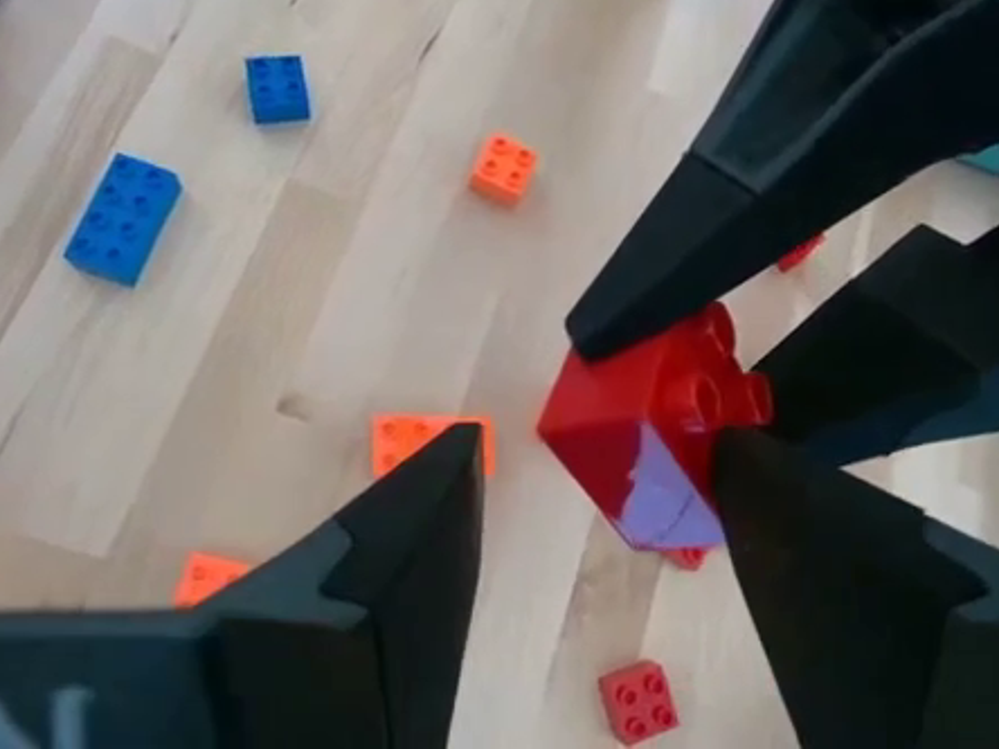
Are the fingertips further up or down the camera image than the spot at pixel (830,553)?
In the camera image, the fingertips appear further up.
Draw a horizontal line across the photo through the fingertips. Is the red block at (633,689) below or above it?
In the photo, the red block at (633,689) is below the fingertips.
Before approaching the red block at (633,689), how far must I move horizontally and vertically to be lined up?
Move 1.9 inches to the right and 10.0 inches down to align with the red block at (633,689).
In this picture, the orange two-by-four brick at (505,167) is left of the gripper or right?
Left, no doubt.
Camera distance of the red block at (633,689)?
Maybe 15.2 inches.
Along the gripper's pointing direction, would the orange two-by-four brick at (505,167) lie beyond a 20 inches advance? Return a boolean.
false
